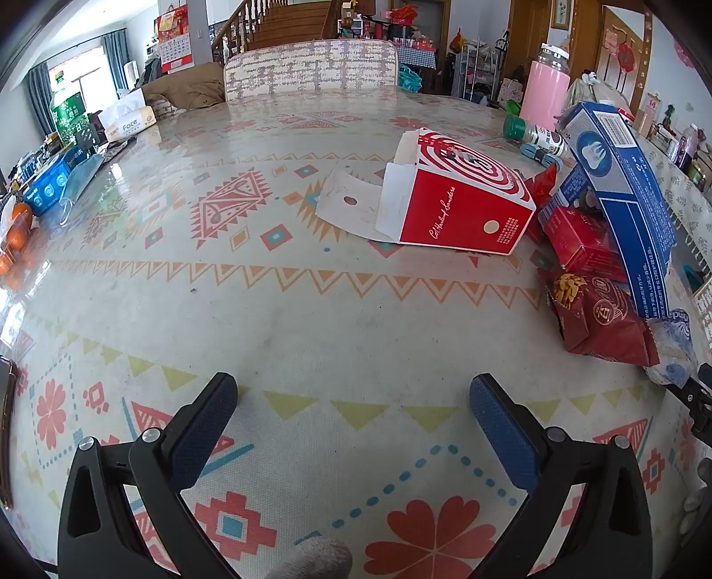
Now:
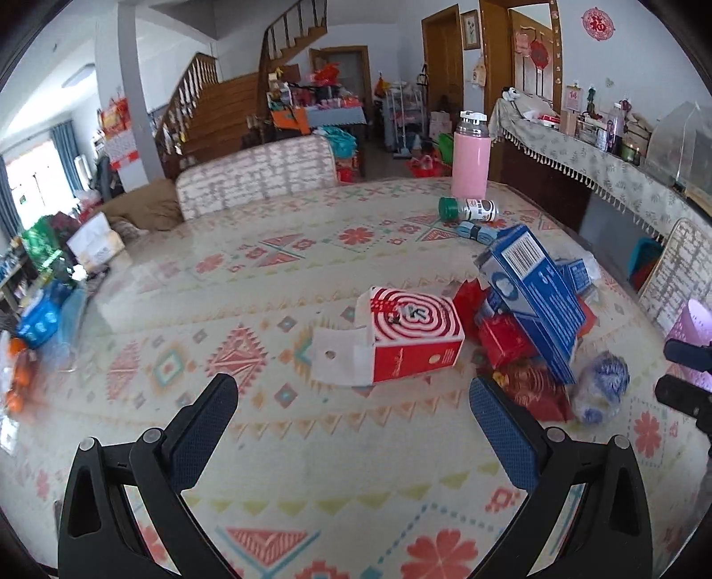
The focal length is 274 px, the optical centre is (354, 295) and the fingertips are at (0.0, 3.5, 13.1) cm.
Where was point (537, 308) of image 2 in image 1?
[636, 188]
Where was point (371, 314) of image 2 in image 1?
[418, 146]
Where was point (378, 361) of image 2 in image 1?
[416, 197]
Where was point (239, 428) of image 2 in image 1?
[201, 268]
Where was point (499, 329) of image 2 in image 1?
[575, 221]
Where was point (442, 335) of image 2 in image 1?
[508, 192]
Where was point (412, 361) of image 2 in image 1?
[462, 219]
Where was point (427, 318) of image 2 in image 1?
[490, 170]
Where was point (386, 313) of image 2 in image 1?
[437, 148]
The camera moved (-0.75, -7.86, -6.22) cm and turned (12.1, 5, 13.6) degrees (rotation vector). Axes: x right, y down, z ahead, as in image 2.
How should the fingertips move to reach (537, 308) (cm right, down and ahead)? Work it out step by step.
Same point in image 1: (636, 188)
Lens distortion: too large to triangulate
Depth ≈ 16.3 cm
Right of the camera ≈ 13.0 cm
Down from the camera ≈ 0.9 cm
Offset = (right, down, depth) − fingertips = (13.0, 0.9, 16.3) − (0.0, 3.5, 13.1) = (13.0, -2.6, 3.2) cm
Would closing now pinch that exact spot? no
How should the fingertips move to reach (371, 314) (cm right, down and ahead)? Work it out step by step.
Same point in image 1: (418, 146)
Lens distortion: too large to triangulate
Depth ≈ 22.5 cm
Right of the camera = (x − centre x) × depth ÷ focal length = (371 − 354) × 22.5 ÷ 274 = 1.4 cm
Down from the camera = (y − centre y) × depth ÷ focal length = (314 − 295) × 22.5 ÷ 274 = 1.6 cm
Offset = (right, down, depth) − fingertips = (1.4, 1.6, 22.5) − (0.0, 3.5, 13.1) = (1.4, -1.9, 9.4) cm
Would closing now pinch that exact spot? no
